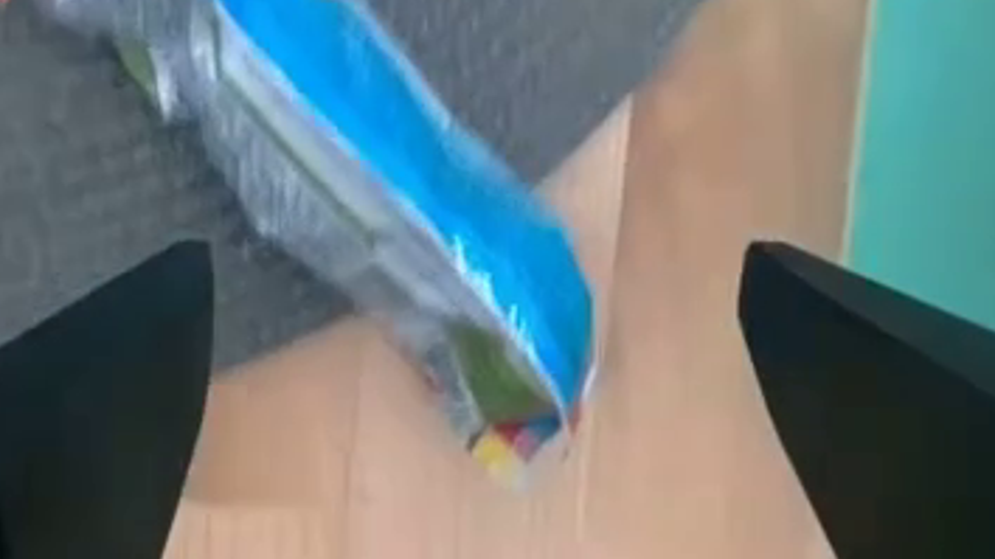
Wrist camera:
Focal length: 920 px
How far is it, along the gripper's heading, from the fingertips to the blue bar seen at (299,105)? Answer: 1.2 inches
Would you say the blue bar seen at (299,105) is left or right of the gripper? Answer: left
